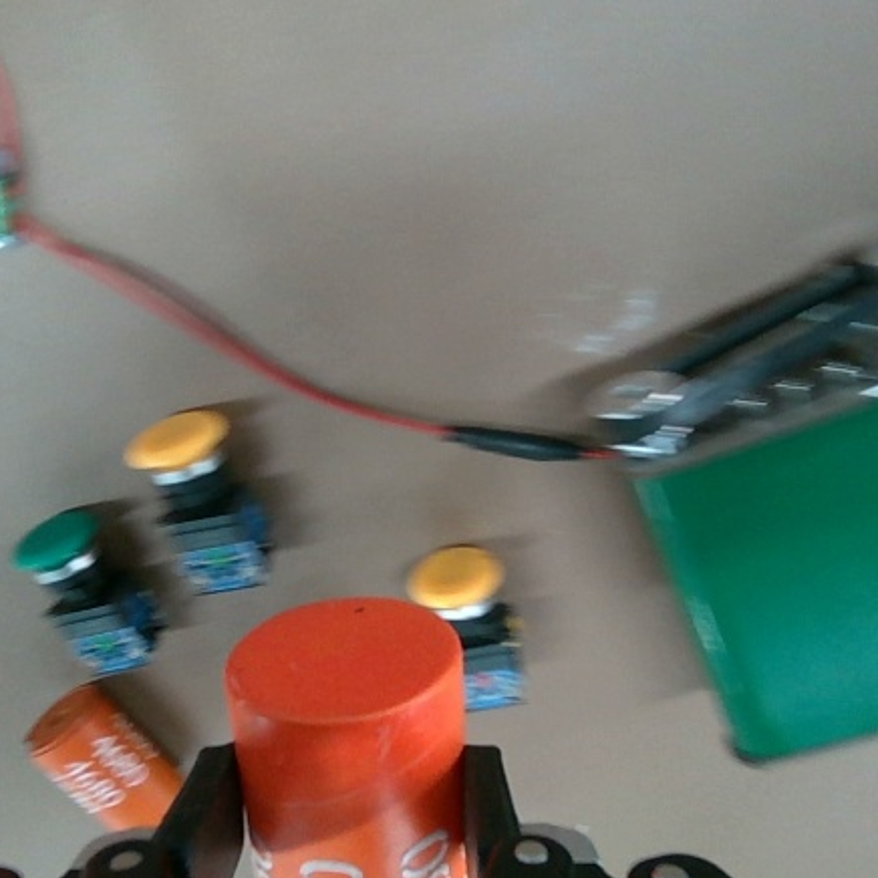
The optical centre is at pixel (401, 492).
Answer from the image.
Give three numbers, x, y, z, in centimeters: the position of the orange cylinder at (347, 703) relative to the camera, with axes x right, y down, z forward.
(-0.9, 3.7, 13.5)
